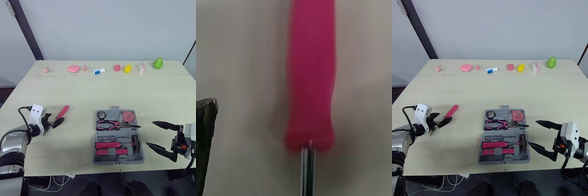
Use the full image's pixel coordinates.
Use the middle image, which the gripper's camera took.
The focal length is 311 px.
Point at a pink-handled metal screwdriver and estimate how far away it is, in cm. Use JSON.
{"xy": [311, 53], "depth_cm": 12.1}
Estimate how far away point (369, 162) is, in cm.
11.2
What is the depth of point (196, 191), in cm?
8.0
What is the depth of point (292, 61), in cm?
12.3
